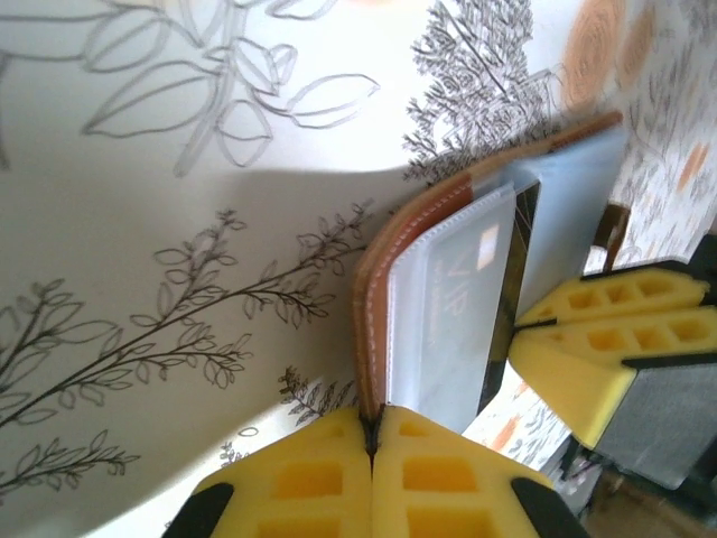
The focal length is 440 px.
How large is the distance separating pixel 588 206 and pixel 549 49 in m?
0.071

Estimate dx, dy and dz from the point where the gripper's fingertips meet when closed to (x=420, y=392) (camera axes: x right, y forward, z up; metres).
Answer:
(0.013, 0.020, 0.002)

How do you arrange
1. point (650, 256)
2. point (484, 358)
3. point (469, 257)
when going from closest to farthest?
point (469, 257), point (484, 358), point (650, 256)

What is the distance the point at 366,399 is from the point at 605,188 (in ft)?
0.480

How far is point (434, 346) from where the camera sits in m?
0.110

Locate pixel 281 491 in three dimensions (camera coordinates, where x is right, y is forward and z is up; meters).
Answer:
(-0.013, 0.068, -0.035)

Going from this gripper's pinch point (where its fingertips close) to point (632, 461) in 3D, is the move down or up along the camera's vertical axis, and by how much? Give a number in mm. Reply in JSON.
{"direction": "down", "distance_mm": 29}

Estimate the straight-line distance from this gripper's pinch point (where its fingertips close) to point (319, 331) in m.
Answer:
0.024

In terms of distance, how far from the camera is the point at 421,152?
100 mm

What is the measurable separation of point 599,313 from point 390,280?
10.0 centimetres

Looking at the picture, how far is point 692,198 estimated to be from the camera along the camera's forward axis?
40.5 centimetres

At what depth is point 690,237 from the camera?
0.501 meters

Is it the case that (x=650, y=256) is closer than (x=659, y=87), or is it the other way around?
(x=659, y=87)

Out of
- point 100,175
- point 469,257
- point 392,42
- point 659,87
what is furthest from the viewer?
point 659,87

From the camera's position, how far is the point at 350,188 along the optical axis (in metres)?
0.088

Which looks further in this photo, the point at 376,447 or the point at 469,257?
the point at 469,257

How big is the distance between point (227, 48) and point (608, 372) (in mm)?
128

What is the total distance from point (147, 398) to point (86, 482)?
0.64 inches

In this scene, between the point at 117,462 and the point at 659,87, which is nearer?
the point at 117,462

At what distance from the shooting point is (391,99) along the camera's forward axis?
0.087m

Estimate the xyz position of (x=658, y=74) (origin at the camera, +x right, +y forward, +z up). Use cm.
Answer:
(13.5, 19.7, 8.9)

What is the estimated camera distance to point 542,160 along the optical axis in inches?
5.01

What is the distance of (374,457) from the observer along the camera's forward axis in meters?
0.068

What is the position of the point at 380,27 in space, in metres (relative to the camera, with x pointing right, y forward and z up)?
(0.003, 0.078, 0.044)

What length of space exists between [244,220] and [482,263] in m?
0.066

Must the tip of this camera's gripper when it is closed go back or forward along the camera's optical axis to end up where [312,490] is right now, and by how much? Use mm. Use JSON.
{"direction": "back", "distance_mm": 22}

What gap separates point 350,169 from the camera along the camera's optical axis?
8.6 centimetres
